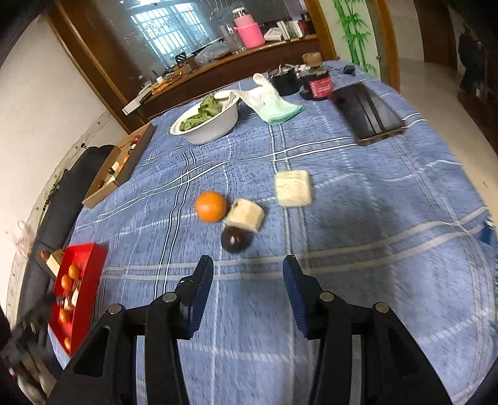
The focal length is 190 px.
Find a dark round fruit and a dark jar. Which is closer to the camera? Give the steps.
Dark round fruit: at (236, 239), depth ≈ 16.8 cm
Dark jar: at (317, 84), depth ≈ 26.4 cm
Compare the depths: 16.8 < 26.4
Answer: dark round fruit
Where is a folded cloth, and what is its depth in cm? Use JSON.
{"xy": [274, 109], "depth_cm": 28.3}
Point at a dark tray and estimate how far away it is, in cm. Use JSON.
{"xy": [367, 112], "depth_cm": 20.0}
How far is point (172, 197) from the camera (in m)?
0.276
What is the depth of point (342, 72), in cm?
31.0
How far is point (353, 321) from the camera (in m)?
0.061
